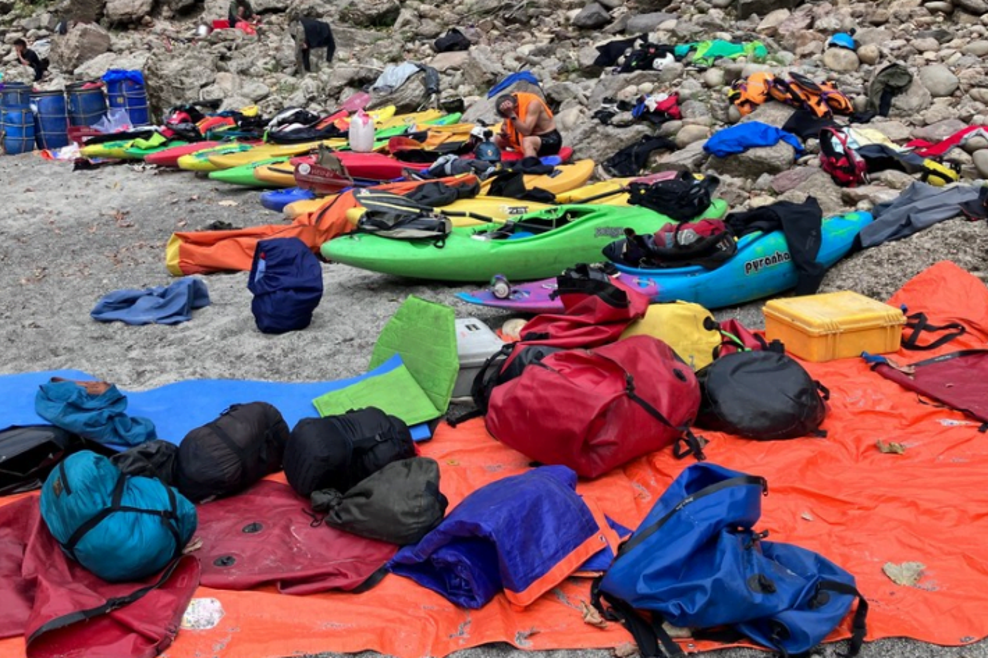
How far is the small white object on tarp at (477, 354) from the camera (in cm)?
387.1
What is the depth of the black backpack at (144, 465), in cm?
300.6
